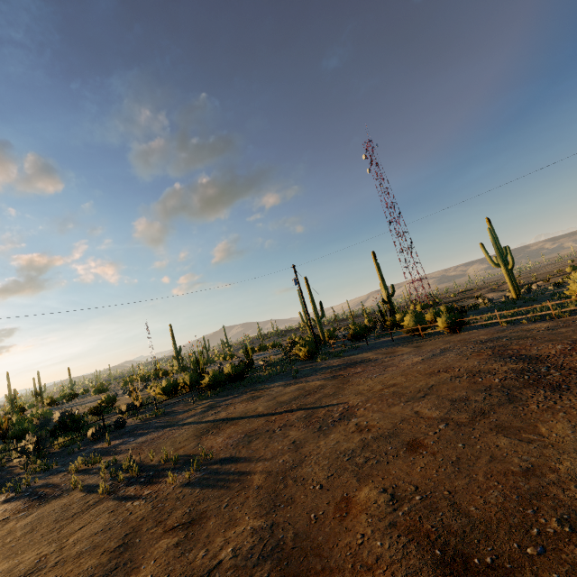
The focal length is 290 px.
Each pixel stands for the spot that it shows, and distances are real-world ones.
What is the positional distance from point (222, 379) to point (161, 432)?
7888mm

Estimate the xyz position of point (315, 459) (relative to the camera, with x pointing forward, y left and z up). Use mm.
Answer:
(6055, -558, -3586)

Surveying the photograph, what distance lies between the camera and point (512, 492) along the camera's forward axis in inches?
142

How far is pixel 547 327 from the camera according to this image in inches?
495

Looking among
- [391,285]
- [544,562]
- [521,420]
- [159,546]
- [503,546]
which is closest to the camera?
[544,562]

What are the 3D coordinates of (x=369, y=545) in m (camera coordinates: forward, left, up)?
(3.46, -0.97, -3.08)

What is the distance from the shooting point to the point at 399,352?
55.1ft

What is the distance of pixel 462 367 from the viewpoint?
961cm

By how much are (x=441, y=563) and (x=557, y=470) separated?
2.19 meters

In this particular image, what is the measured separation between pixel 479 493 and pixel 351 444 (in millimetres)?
2813

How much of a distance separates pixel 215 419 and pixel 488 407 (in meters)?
9.94

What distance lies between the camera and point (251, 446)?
7879mm

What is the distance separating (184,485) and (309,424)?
11.6 ft

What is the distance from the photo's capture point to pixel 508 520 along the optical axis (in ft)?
10.7

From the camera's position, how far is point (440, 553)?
309cm

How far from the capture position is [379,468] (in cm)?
509

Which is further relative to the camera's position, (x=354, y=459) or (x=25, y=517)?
(x=25, y=517)

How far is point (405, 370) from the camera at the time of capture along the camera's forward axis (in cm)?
1134

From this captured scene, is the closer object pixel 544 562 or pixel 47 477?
pixel 544 562

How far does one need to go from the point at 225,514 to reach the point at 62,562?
9.35ft

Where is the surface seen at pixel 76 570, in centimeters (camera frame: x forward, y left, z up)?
(454, 334, -443)

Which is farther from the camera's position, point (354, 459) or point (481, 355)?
point (481, 355)

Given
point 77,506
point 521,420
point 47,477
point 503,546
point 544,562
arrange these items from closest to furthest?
1. point 544,562
2. point 503,546
3. point 521,420
4. point 77,506
5. point 47,477
